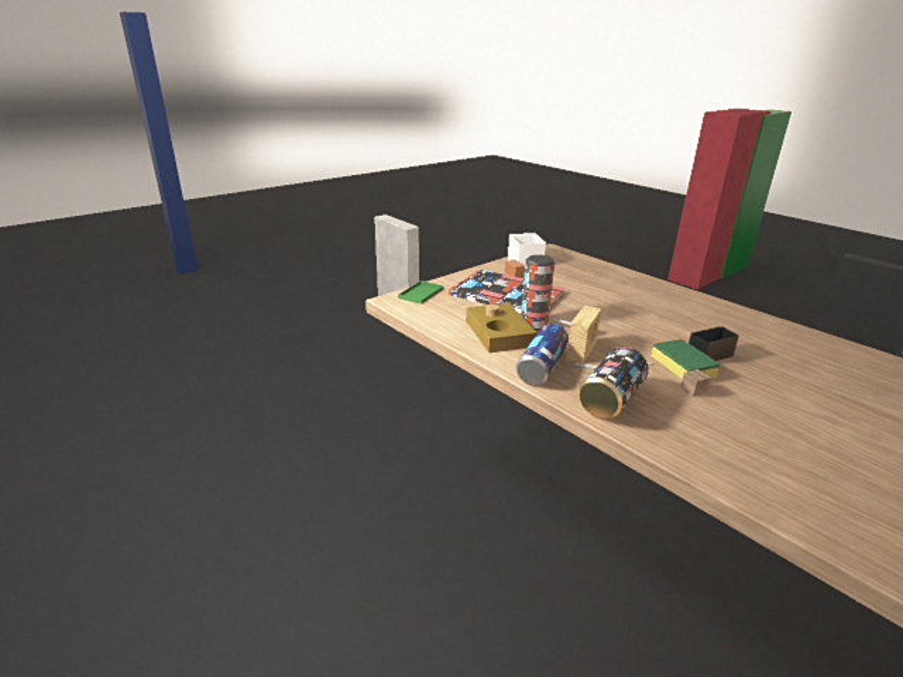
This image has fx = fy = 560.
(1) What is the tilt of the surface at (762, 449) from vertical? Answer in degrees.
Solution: 90 degrees
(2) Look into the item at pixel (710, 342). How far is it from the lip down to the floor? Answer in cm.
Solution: 3.8 centimetres
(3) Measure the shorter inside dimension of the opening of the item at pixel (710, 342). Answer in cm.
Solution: 3.7 centimetres
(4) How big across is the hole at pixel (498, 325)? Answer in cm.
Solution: 4.4 centimetres
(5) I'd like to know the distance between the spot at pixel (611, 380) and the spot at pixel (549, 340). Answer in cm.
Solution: 15.3 centimetres
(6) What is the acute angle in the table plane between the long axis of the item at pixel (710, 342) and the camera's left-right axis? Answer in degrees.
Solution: 24 degrees
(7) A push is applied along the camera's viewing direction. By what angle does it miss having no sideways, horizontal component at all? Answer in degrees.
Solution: 62 degrees
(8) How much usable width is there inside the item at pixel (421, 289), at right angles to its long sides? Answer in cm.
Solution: 5.4 centimetres
